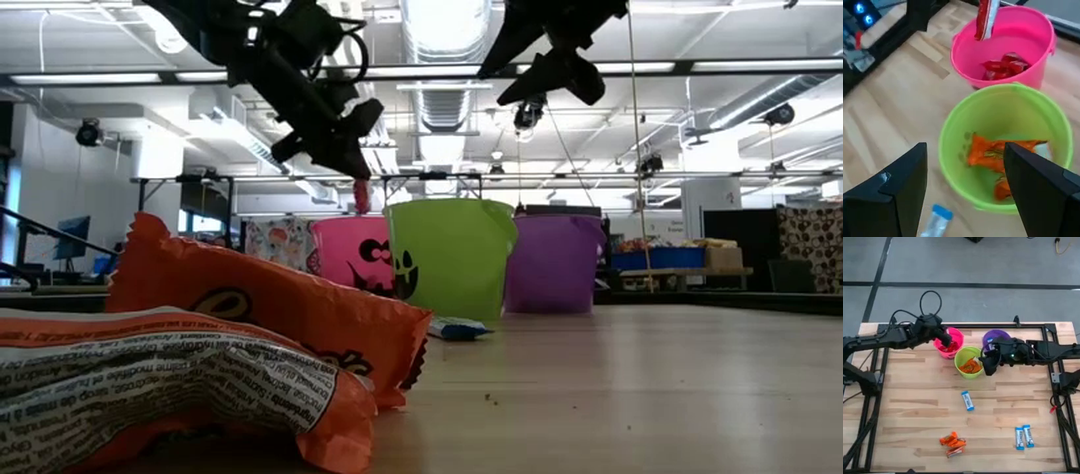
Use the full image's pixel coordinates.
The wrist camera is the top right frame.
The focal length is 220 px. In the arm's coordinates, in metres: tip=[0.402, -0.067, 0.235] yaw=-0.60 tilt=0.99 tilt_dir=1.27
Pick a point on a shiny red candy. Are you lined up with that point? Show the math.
Shiny red candy: at (987, 18)
Where the gripper would land, going straight down: (1028, 216)
Gap right in the picture ≈ 0.007 m, after correcting for the viewing angle (in raw pixels, the point is left of the landing spot)
Gap up in the picture ≈ 0.211 m
Picture right, in the arm's axes = (cos(yaw), sin(yaw)) = (cos(-0.60), sin(-0.60)) = (0.825, -0.565)
Picture up, in the arm's axes = (-sin(yaw), cos(yaw)) = (0.565, 0.825)
Move = gap right · picture right + gap up · picture up = 0.007 · (0.825, -0.565) + 0.211 · (0.565, 0.825) = (0.125, 0.170) m
Target = tip + move = (0.402, -0.067) + (0.125, 0.170) = (0.527, 0.103) m
Distance to move = √(0.125² + 0.170²) = 0.211 m
Lined up (within 0.02 m)? 0.211 ≥ 0.02, so no
